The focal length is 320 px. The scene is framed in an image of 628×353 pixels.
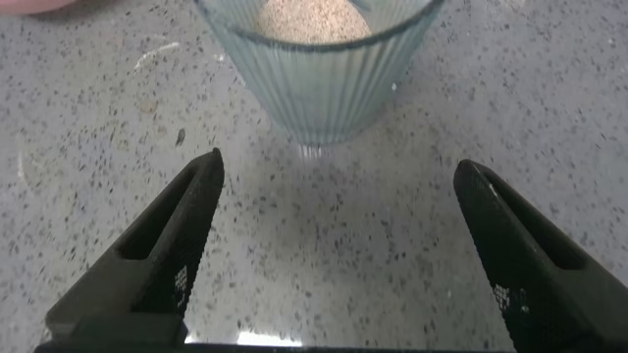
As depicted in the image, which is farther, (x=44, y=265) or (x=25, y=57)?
(x=25, y=57)

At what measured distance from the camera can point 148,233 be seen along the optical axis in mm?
83

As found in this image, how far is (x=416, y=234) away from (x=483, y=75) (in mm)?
106

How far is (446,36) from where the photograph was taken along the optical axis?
19.8 cm

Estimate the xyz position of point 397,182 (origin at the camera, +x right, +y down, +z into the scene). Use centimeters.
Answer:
(4.9, 0.2, 18.2)

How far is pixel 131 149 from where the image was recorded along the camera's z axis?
0.190 m

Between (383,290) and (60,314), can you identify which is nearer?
(60,314)

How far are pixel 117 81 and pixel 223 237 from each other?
0.396ft

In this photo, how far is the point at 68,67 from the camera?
20.2 centimetres

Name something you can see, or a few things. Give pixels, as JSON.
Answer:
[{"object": "cup", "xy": [319, 73]}]

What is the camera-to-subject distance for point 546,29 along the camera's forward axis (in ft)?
0.647

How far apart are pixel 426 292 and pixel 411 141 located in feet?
0.277

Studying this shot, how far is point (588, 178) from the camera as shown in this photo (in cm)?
17.9

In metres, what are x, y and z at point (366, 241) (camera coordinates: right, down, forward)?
(0.030, 0.034, 0.176)

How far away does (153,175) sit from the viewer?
18.7 cm

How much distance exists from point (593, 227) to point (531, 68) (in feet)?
0.325

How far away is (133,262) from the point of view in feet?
0.242

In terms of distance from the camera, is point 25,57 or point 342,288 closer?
point 342,288
